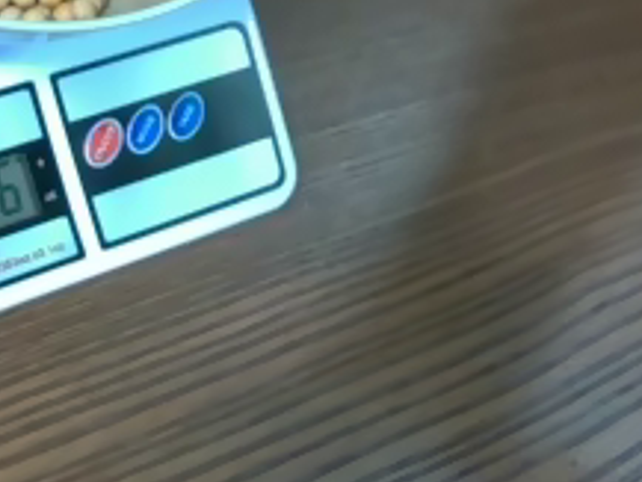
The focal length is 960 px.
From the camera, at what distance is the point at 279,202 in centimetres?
32.1

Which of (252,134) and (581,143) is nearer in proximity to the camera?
(252,134)

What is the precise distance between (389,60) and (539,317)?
11.1 centimetres

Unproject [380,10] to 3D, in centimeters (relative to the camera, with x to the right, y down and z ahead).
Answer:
(2.0, -8.4, 36.2)

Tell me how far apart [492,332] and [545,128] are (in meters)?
0.08

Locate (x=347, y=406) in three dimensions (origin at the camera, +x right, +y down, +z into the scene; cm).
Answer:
(0.7, 5.7, 34.2)

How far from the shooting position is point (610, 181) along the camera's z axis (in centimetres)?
40.7

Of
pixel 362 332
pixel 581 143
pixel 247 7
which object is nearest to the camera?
pixel 247 7

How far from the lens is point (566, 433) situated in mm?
386

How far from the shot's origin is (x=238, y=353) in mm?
323

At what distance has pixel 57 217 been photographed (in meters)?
0.28

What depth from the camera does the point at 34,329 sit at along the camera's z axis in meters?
0.29

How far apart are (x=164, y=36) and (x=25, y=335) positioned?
4.05 inches

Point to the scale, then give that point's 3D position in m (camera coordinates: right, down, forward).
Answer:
[34,220], at (-0.085, -0.006, 0.277)

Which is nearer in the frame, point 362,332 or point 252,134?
point 252,134

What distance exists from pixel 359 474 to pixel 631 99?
0.19m

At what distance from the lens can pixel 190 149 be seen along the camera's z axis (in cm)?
30.3

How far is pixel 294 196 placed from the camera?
1.109 feet
